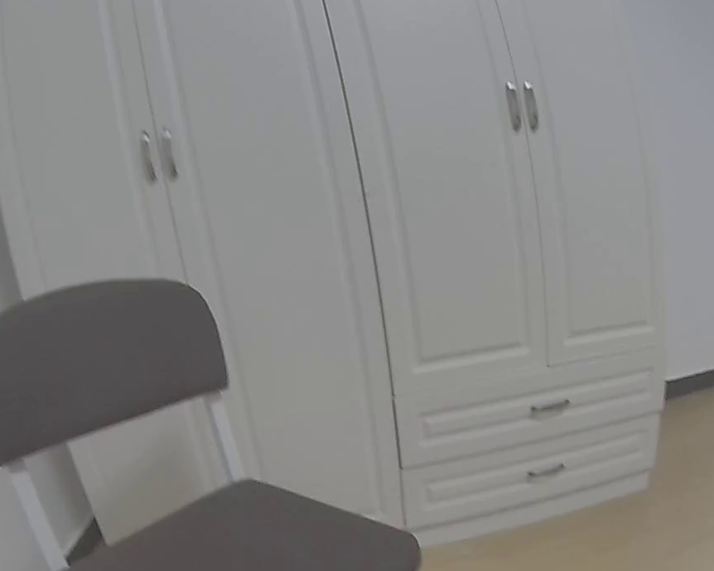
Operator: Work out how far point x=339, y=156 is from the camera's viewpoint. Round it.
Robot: 91 cm
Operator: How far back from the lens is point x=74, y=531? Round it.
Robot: 99 cm
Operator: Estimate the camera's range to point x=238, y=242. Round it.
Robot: 89 cm
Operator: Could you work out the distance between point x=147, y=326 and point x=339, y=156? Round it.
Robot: 53 cm
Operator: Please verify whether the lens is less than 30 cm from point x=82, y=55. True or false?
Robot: false
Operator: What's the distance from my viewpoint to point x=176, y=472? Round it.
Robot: 87 cm
